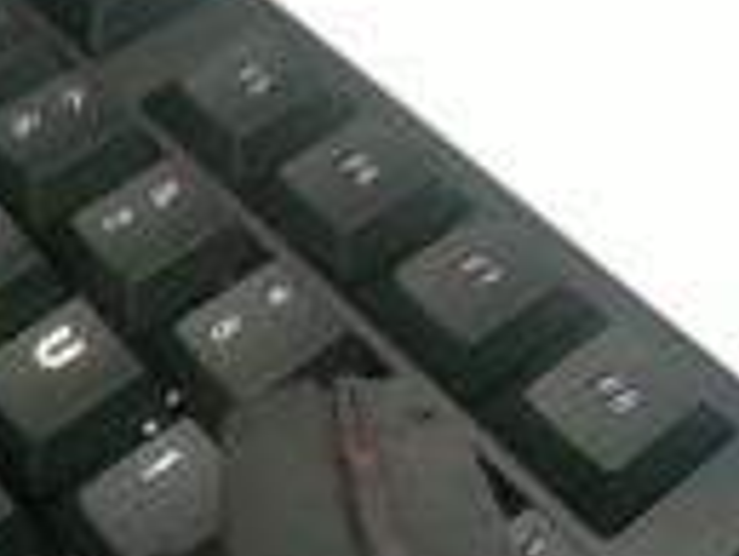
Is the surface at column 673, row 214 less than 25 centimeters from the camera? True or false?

true

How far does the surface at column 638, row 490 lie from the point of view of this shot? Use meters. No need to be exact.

That's 0.12 meters.

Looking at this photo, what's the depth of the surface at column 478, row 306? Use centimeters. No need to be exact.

Close to 13 centimeters.

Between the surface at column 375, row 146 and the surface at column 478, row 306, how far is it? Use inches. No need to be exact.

Estimated: 1 inch.

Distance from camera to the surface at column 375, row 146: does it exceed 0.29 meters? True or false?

false

